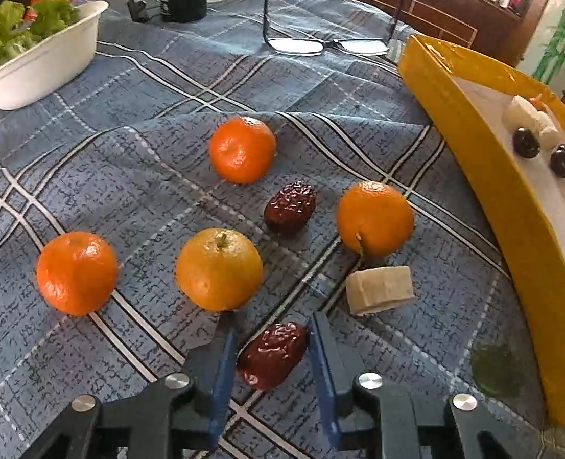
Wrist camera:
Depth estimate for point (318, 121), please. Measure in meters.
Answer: about 0.182 m
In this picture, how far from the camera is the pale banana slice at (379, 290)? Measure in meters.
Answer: about 0.119 m
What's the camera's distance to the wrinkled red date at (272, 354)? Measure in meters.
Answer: about 0.107 m
